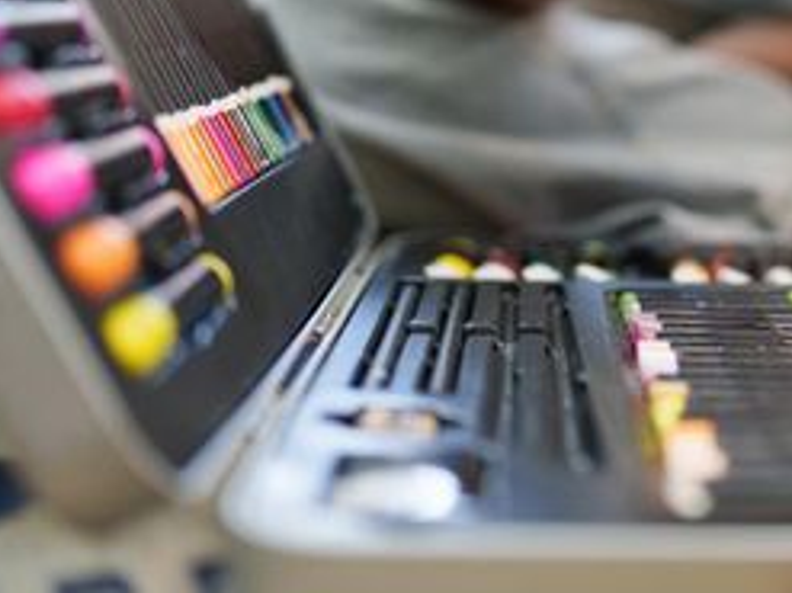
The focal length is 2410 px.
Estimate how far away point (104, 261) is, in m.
0.73
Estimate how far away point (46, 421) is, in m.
0.71
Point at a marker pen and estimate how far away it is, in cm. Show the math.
Position in the image: (81, 171)
Opposite edges: (14, 193), (161, 145)
Span in the image = √((161 − 14)² + (193 − 145)²) = 155 px
Actual span ≈ 4.8 cm
Depth = focal length × actual span ÷ span in the image = 2410 × 4.8 ÷ 155 = 74.6 cm
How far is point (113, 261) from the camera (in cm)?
73.8
